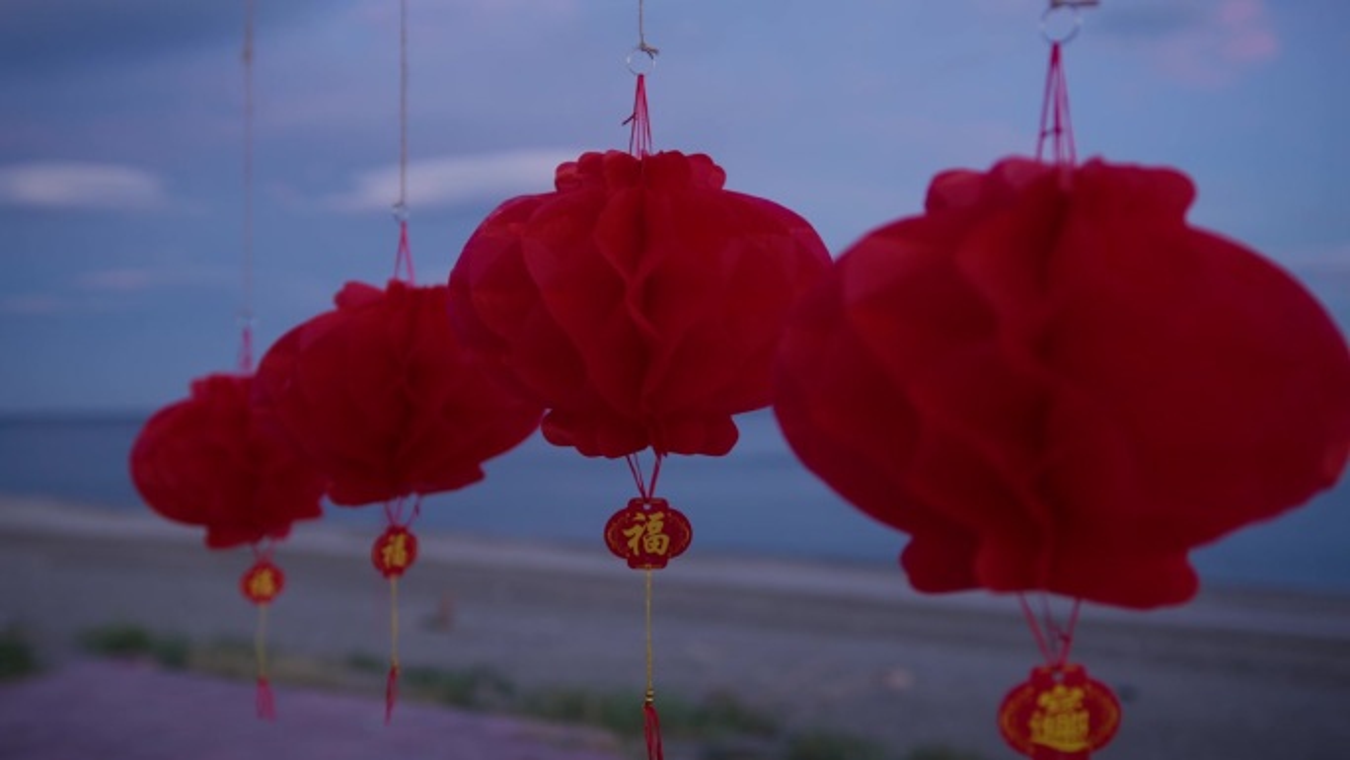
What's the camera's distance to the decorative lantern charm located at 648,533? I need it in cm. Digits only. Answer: 139.7
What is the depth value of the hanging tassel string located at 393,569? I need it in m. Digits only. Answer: 1.666
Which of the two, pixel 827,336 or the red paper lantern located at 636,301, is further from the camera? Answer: red paper lantern located at 636,301
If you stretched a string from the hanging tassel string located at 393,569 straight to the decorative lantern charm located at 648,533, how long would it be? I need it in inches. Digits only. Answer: 13.9
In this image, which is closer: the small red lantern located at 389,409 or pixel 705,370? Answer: pixel 705,370
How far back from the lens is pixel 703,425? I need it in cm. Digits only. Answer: 139.1
